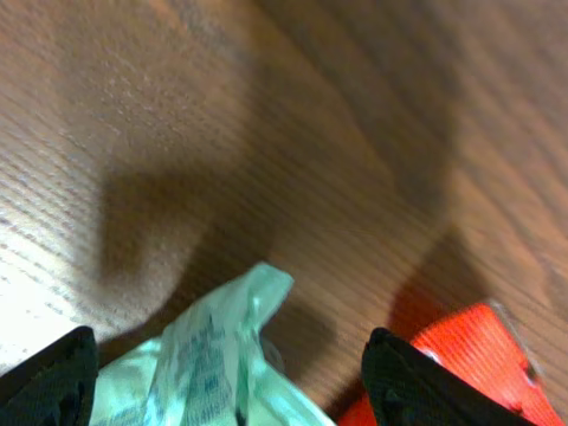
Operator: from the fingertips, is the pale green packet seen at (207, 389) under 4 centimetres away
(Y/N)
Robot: Y
